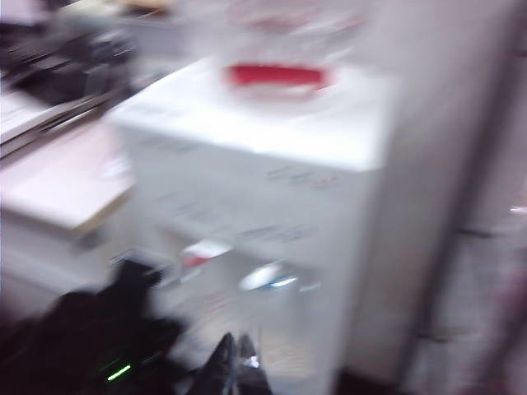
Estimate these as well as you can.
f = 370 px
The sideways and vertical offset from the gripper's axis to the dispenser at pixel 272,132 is 0.7 centimeters right and 6.6 centimeters down.
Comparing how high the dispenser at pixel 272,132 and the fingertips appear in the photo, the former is higher.
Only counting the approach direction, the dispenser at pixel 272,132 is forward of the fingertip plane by 30.9 centimeters.
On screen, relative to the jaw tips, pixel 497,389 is lower.
